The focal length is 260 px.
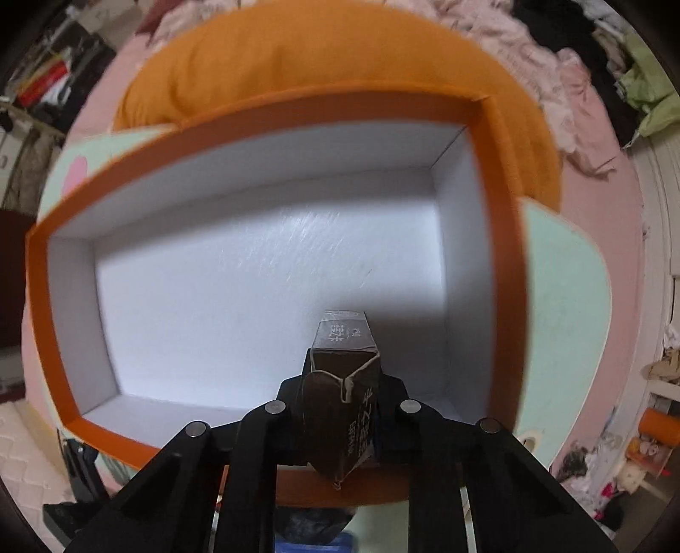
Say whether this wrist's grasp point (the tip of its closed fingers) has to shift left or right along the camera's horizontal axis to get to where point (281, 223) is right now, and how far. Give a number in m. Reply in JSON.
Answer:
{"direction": "left", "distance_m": 0.036}

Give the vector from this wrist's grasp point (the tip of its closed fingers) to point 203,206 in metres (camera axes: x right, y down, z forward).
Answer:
(-0.090, -0.090, 0.020)

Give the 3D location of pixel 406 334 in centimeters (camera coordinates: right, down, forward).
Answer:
(3.9, 2.6, 14.9)

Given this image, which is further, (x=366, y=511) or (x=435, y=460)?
(x=366, y=511)

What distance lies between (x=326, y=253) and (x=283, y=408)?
0.307 feet

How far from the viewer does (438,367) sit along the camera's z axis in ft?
0.49

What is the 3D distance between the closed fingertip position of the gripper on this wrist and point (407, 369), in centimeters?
4.7

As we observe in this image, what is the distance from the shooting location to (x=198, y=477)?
47mm

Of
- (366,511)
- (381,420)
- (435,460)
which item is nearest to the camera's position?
(435,460)

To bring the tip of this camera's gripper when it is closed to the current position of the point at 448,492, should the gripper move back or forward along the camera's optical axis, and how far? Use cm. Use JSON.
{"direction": "back", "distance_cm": 8.8}

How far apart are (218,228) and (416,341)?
141 mm

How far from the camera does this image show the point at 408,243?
0.15m

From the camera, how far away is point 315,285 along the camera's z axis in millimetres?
150

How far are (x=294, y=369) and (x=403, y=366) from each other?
0.217 feet

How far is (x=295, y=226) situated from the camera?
14.8cm

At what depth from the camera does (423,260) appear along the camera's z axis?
147mm

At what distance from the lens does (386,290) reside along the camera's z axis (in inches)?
5.84

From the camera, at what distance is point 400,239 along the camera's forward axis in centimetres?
14.6

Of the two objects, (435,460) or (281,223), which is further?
(281,223)

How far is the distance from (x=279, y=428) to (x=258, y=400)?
0.316ft

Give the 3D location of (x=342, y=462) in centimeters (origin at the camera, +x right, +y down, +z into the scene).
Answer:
(0.1, 5.6, 7.1)

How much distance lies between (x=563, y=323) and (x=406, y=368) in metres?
0.10

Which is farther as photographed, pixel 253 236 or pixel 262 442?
pixel 253 236

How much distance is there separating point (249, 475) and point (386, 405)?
0.05 m

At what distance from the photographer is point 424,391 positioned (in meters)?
0.15

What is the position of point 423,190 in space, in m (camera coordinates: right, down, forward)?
(0.050, -0.059, 0.143)

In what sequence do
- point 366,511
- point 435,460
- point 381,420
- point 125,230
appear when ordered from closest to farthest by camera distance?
point 435,460 < point 381,420 < point 366,511 < point 125,230
